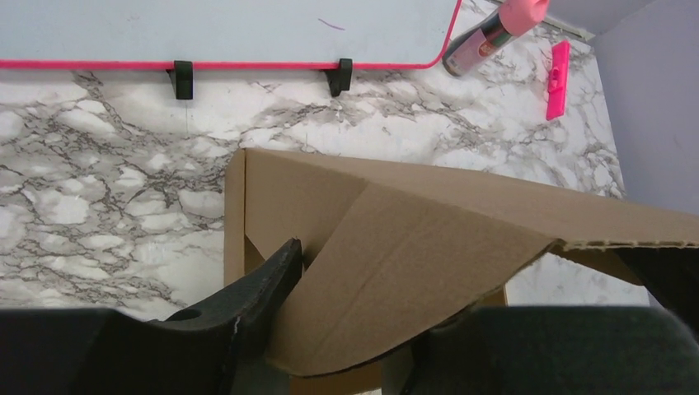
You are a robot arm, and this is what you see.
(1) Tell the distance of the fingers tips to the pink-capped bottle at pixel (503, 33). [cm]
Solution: 37.6 centimeters.
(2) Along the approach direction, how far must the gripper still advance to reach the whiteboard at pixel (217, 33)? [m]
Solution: 0.205 meters.
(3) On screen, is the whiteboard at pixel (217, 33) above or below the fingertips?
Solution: Above.
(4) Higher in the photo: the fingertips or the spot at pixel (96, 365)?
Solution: The fingertips.
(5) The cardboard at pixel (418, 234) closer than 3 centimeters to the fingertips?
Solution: No.
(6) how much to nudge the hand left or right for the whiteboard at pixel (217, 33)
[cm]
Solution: 10.0 centimeters to the left.
